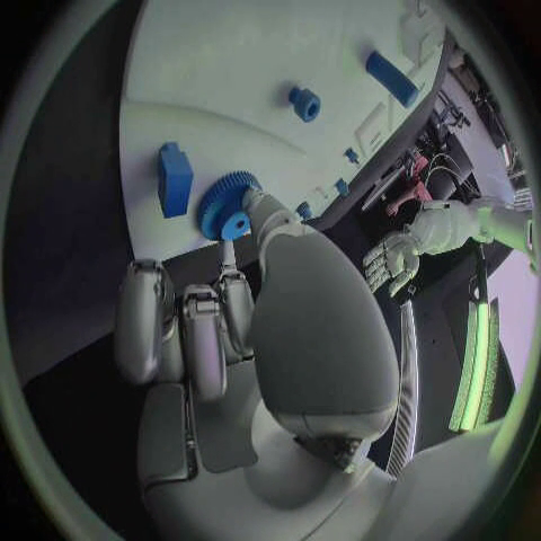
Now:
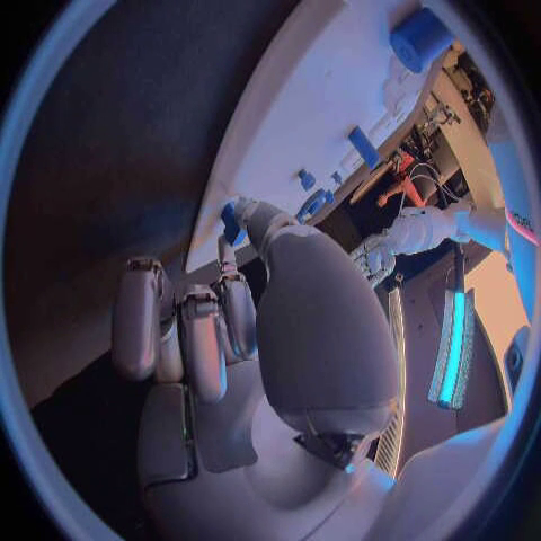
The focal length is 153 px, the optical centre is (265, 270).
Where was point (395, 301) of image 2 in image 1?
[407, 314]
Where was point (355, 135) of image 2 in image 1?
[378, 66]
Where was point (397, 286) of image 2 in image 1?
[409, 299]
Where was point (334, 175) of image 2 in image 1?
[348, 152]
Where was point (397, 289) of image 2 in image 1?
[409, 301]
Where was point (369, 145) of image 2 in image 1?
[397, 76]
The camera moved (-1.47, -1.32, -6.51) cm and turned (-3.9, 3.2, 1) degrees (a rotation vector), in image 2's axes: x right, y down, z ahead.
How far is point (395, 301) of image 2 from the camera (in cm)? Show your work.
In image 1: (407, 314)
Lens distortion: too large to triangulate
Estimated depth ≈ 201.0 cm
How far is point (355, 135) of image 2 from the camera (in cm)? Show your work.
In image 1: (378, 66)
Lens distortion: too large to triangulate
Estimated depth ≈ 11.2 cm
